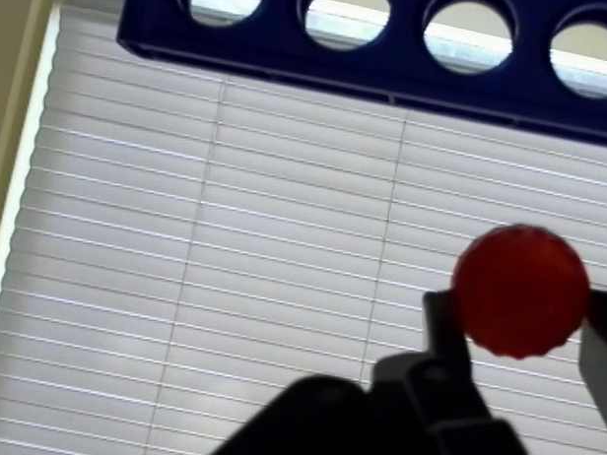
distance the point at (156, 369) and the red token @ (520, 274)
[millimetres] Roughly is fine. Leave out the unit.
=> 644
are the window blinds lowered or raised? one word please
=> lowered
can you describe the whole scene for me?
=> a dark gripper is holding a round red disc in front of a window covered by white horizontal blinds. along the top there's part of a dark blue frame with a row of round holes, and bright light is coming in from behind.
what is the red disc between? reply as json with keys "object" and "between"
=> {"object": "red disc", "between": "gripper fingers"}
